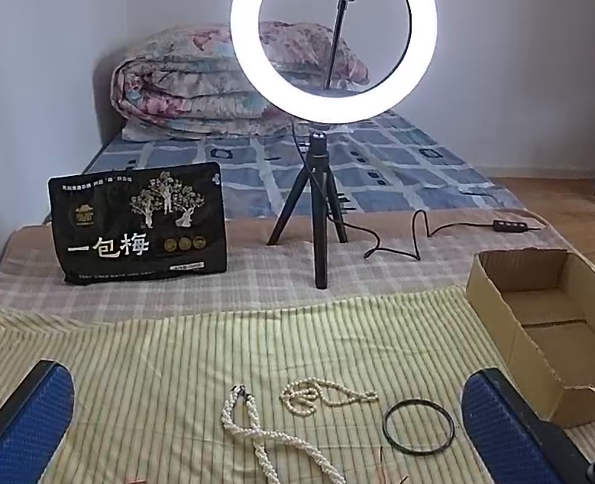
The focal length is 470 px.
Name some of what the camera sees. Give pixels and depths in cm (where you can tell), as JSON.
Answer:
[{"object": "tripod", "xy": [331, 20]}, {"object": "thick white pearl necklace", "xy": [284, 463]}, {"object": "folded quilt", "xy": [185, 81], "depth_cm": 123.4}, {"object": "black ring bangle", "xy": [418, 427]}, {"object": "cream bead strand", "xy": [322, 396]}, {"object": "black snack bag", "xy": [139, 224], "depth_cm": 60.1}]

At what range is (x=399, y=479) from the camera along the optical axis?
357mm

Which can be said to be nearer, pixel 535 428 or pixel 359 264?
pixel 535 428

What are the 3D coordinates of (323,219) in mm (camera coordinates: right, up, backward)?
(35, 30, -638)

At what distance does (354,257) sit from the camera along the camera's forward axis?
69.8 cm

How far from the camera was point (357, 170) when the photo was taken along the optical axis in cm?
111.0

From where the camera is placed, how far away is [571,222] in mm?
1661

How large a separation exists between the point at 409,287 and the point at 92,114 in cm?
98.3

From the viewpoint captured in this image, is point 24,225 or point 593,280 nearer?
point 593,280

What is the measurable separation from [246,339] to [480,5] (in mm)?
1835

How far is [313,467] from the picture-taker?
0.369m

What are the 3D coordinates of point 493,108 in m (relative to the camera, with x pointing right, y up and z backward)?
(0.891, 0.594, -1.934)

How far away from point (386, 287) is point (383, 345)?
0.416 feet

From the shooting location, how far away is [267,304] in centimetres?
58.6

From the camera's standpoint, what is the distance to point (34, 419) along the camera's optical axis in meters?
0.084

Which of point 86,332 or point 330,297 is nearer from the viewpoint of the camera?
point 86,332

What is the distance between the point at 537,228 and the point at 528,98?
1.435m

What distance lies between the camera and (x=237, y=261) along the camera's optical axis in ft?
2.220
